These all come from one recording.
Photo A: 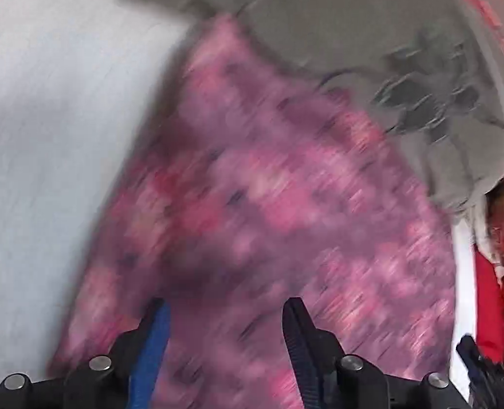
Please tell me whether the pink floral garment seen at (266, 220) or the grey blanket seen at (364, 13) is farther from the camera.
the grey blanket
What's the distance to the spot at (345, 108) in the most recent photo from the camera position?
31.0 cm
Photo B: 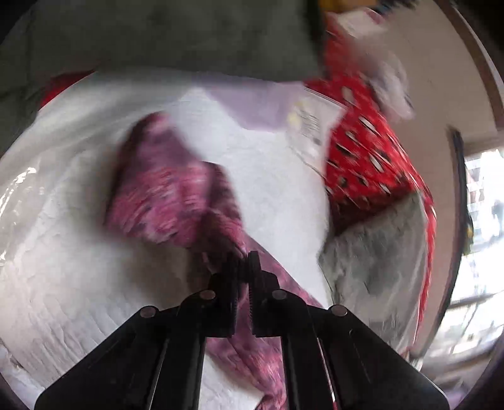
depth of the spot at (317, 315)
6.5 cm
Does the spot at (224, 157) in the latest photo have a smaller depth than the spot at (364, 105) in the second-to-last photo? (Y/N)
Y
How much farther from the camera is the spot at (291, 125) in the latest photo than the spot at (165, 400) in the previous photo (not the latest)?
21.5 cm
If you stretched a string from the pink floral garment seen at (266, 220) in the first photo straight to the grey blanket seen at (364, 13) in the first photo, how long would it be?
27.1 cm
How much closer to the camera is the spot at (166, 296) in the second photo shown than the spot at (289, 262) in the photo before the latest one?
5.1 cm
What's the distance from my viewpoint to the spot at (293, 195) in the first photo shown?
21.6 cm
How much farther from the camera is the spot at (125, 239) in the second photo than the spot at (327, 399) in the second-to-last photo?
5.9 cm
